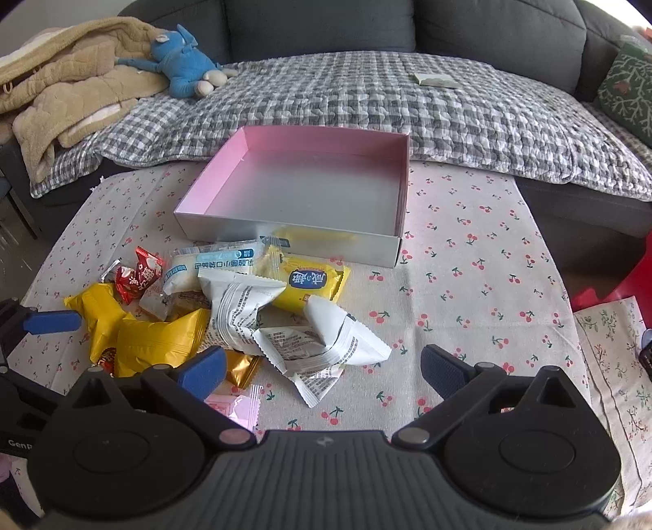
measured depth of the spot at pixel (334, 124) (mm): 420
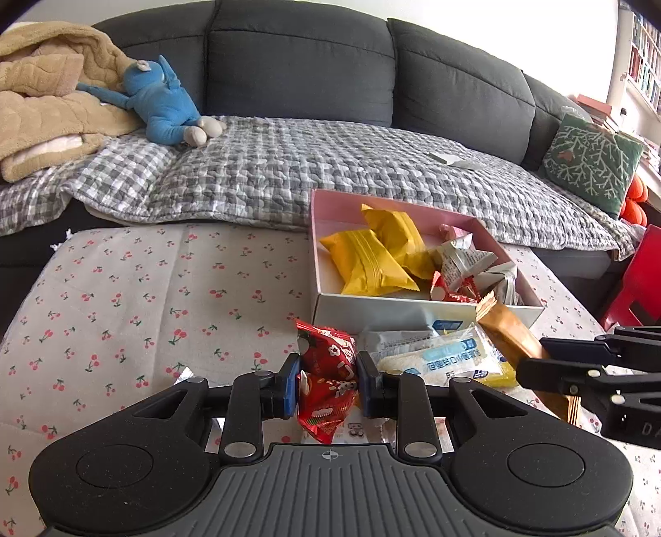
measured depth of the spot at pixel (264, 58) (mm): 672
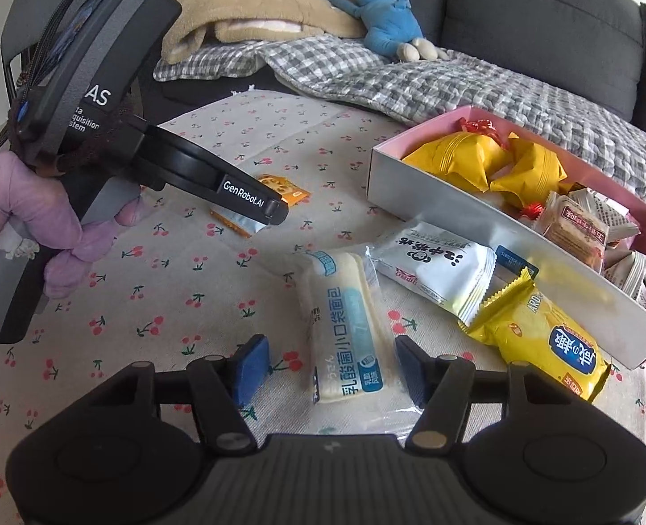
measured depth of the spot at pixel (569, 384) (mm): 123
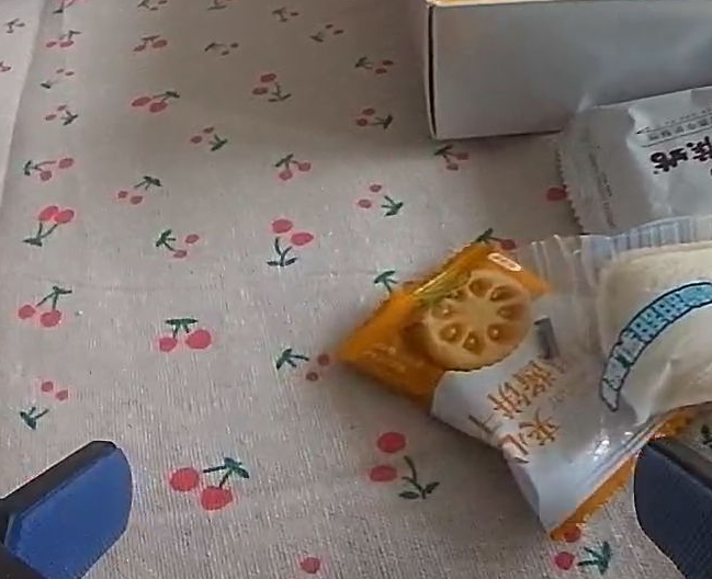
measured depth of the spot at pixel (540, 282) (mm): 189
